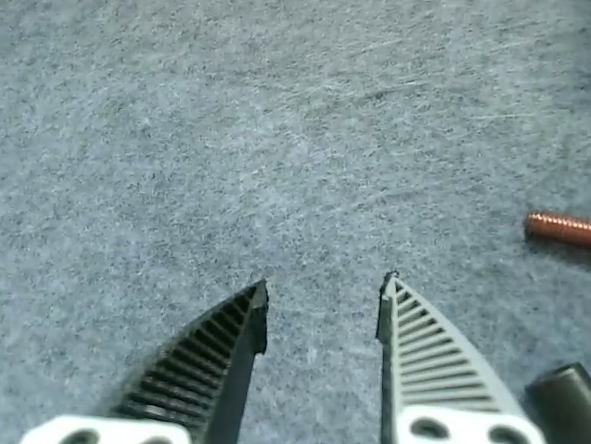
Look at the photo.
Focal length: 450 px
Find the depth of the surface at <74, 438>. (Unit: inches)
2.9 in
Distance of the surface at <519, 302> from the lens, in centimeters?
15.5 cm
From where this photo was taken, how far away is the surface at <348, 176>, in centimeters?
18.7 cm
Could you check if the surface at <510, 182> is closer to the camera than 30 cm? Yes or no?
yes
